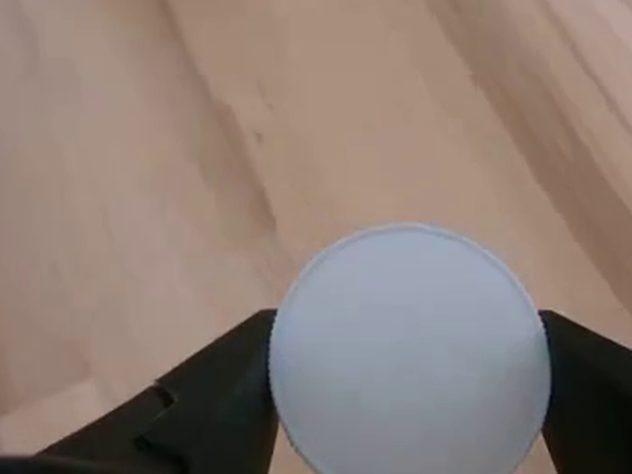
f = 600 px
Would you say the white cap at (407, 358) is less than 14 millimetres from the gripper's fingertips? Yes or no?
no
